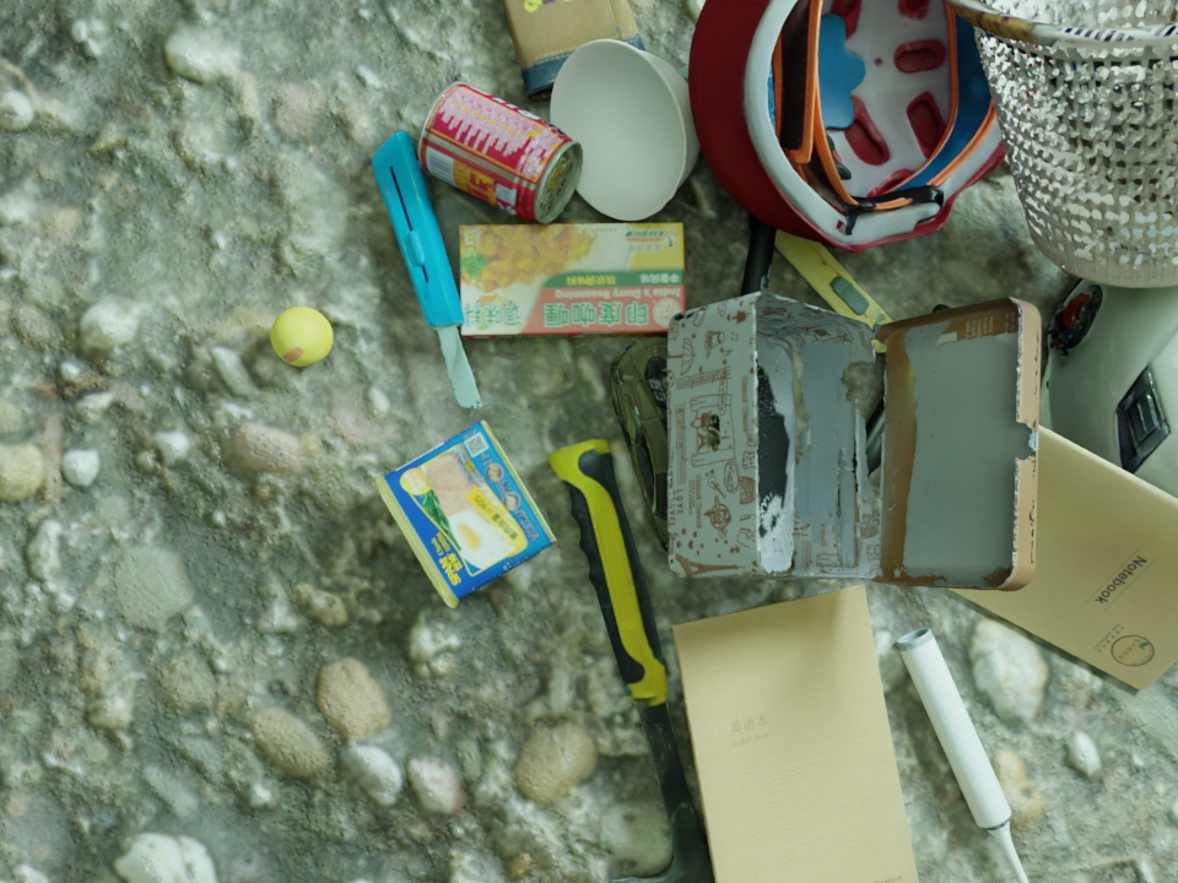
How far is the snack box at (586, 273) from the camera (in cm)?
78.4
